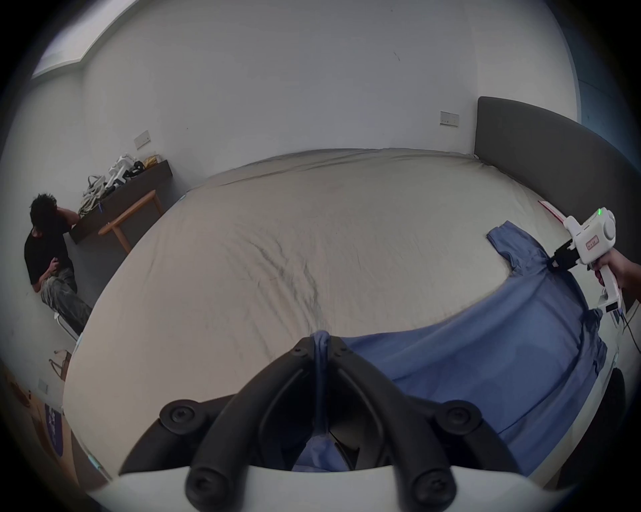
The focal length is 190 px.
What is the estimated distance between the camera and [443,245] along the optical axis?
1.112 ft

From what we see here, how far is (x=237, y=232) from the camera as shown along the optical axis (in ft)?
1.502

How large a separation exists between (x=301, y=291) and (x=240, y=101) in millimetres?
1182

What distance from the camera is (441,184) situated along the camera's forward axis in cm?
57.2

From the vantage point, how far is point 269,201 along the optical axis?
1.888 feet

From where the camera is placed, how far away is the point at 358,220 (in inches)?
16.98

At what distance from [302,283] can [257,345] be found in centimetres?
12.3

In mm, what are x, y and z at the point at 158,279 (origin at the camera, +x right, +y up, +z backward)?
(-405, -56, -359)

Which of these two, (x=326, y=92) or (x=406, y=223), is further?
(x=326, y=92)

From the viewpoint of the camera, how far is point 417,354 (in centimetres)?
17.4

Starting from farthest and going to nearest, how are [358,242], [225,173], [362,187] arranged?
[225,173], [362,187], [358,242]

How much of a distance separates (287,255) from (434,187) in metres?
0.551

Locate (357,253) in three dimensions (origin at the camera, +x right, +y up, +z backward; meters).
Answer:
(0.069, 0.006, -0.350)

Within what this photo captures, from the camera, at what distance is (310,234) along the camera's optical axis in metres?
0.410

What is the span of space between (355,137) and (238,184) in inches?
29.57

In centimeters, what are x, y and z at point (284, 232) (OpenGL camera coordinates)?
(-8.3, 5.5, -42.8)

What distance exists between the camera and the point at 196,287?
1.068 feet

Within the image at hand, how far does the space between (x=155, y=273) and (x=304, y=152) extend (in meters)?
1.015

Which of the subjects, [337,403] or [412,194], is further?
[412,194]

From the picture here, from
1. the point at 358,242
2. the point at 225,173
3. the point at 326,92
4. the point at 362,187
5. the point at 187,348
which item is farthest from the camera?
the point at 225,173

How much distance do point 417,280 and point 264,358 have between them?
0.851ft

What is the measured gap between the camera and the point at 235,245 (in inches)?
16.27

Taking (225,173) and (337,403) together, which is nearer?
(337,403)
